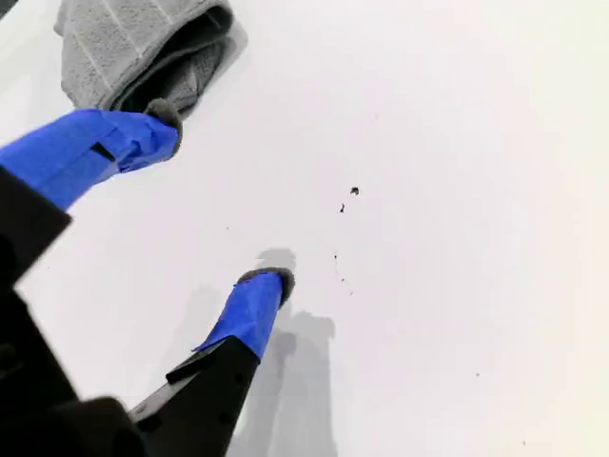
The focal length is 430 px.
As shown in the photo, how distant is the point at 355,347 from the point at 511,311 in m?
0.047

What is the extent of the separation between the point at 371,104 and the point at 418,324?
89mm

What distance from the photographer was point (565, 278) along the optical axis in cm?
12.0

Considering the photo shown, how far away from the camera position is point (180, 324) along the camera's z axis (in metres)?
0.171

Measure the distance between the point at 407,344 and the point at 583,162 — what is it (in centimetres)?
7.7

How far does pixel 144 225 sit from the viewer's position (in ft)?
0.679

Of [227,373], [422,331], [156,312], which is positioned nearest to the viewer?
[227,373]

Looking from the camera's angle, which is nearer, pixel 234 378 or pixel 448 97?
pixel 234 378

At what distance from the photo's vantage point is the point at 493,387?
117mm

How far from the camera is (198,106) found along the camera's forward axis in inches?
8.88

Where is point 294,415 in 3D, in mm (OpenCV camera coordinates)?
(-4, 59, 136)

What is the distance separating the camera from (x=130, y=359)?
0.574ft

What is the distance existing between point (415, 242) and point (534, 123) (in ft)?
0.179

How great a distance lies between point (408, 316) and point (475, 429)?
1.38 inches

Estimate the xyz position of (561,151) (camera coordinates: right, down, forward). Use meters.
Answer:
(0.079, -0.024, 0.134)

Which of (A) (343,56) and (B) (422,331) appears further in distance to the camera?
(A) (343,56)

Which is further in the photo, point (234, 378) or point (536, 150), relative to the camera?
point (536, 150)

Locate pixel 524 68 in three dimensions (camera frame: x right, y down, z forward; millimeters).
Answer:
(75, -55, 149)

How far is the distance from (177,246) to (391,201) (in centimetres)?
9.7

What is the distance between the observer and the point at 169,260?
18.9 cm

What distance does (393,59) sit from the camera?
6.94 inches

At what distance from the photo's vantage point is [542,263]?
4.90 inches

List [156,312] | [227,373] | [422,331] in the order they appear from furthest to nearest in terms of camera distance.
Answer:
[156,312] > [422,331] > [227,373]
